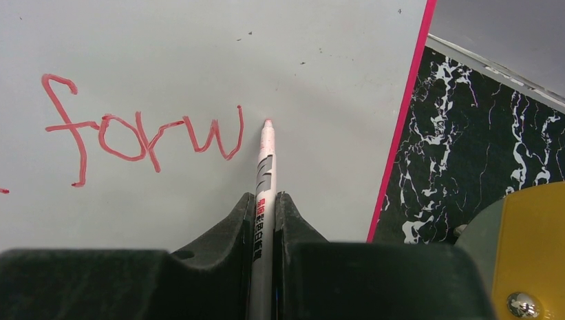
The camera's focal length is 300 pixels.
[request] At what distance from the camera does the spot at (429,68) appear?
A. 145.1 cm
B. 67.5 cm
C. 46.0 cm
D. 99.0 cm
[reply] C. 46.0 cm
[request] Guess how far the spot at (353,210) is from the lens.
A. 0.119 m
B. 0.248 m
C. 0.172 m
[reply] B. 0.248 m
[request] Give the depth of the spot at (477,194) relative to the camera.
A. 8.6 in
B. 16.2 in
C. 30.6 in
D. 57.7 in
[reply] B. 16.2 in
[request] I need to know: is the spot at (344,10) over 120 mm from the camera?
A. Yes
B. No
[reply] A. Yes
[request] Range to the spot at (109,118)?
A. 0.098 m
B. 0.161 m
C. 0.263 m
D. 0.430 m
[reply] B. 0.161 m
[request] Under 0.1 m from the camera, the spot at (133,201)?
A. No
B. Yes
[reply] A. No
